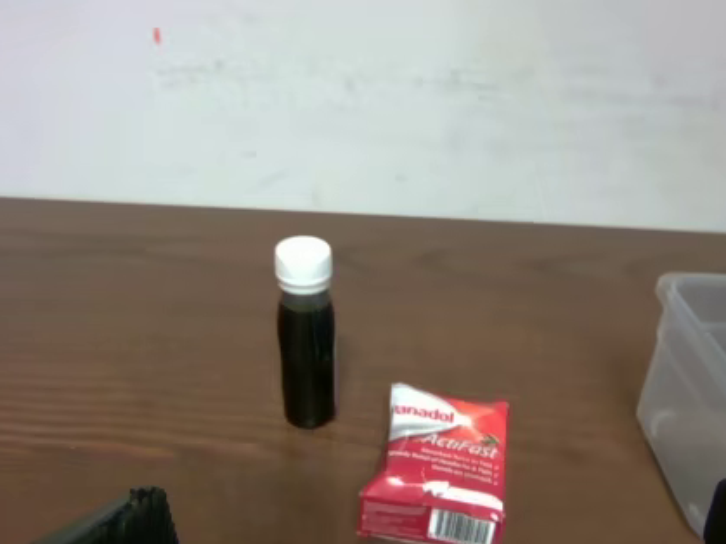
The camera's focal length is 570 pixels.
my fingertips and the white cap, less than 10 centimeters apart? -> No
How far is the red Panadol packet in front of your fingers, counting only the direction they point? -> 13.0 centimeters
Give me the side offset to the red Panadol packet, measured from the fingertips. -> Right: 0.3 centimeters
